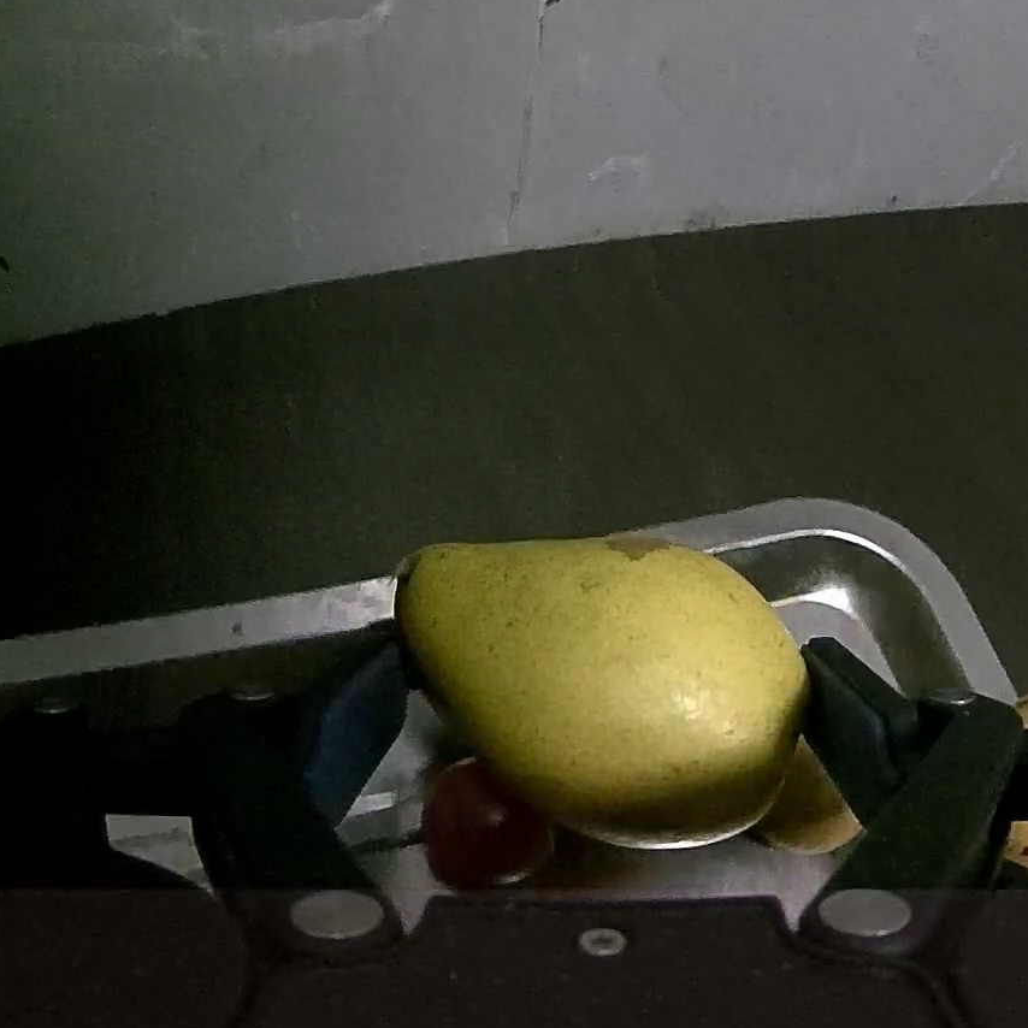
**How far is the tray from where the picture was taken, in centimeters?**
22.0

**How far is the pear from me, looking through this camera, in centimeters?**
13.0

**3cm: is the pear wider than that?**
Yes

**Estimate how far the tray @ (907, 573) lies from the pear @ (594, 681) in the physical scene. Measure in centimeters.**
11.9

